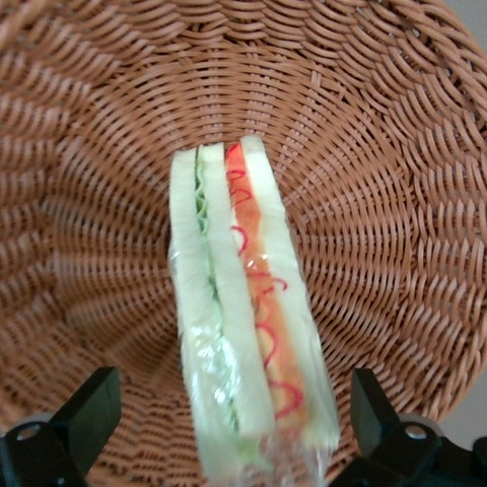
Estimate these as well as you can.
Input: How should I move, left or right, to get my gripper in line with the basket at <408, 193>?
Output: Right
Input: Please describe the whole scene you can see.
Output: I'm looking down into a round, woven brown basket that fills most of the view. Inside it lies a long sandwich in clear plastic wrap, with white bread and layers of green and orange-red filling. The two dark fingers of my gripper show at the bottom left and bottom right.
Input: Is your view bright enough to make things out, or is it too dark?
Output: It is bright enough to make things out clearly.
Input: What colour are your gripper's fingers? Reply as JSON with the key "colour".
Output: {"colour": "black"}
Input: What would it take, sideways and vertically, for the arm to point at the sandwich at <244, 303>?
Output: Right 0.3 centimetres and up 3.3 centimetres
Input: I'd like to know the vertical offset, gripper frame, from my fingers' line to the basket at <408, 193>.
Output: Up 7.3 centimetres
